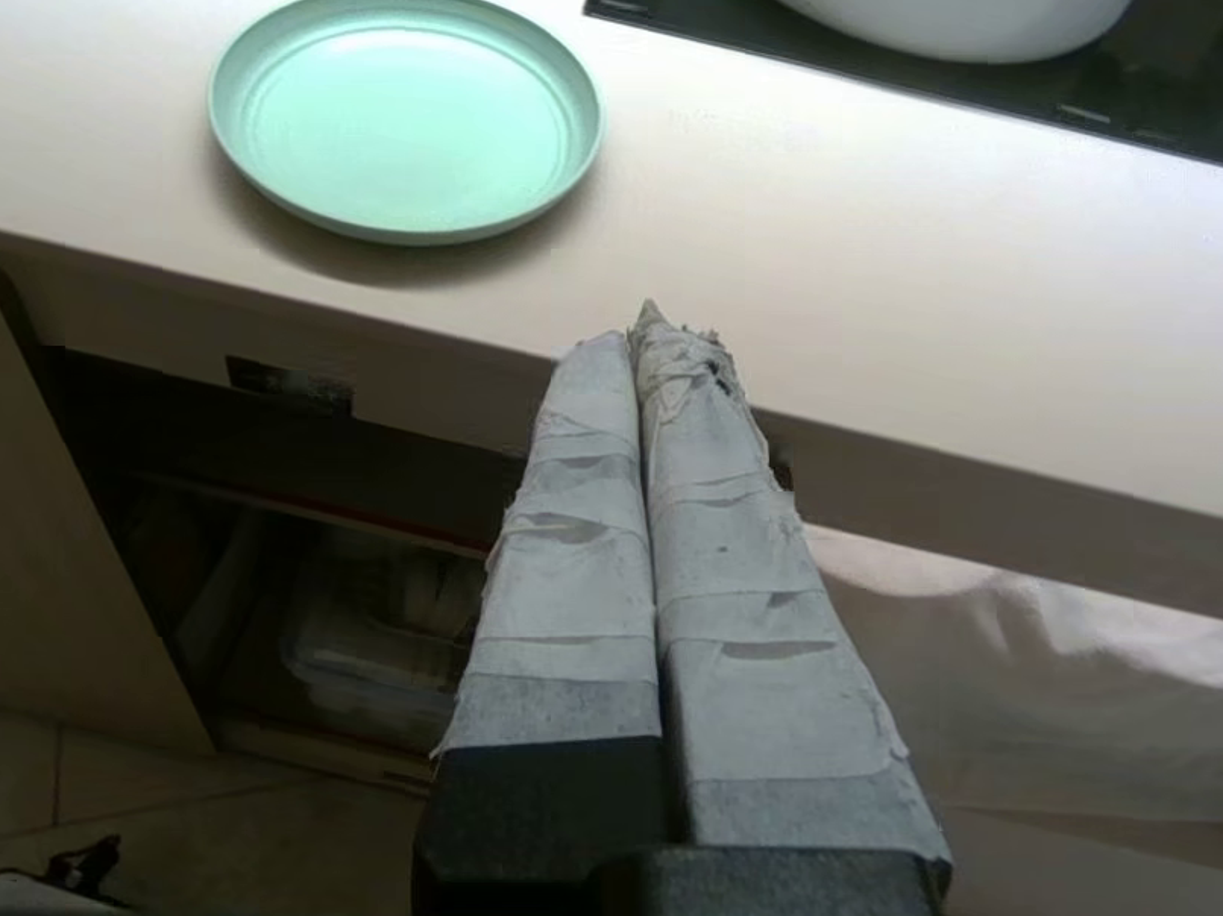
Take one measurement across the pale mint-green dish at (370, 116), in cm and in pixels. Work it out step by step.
Actual size ≈ 19.9 cm
Edge pixels: (210, 116), (601, 116)
Apparent size = 601 - 210 = 391 px
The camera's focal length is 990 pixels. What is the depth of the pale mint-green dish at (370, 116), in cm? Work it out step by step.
Depth = focal length × actual size / apparent size = 990 × 19.9 / 391 = 50.4 cm
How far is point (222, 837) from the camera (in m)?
1.167
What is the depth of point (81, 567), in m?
0.749
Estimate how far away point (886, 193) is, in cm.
55.5
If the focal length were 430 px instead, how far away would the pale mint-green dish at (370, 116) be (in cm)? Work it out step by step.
Depth = focal length × actual size / apparent size = 430 × 19.9 / 391 = 21.9 cm
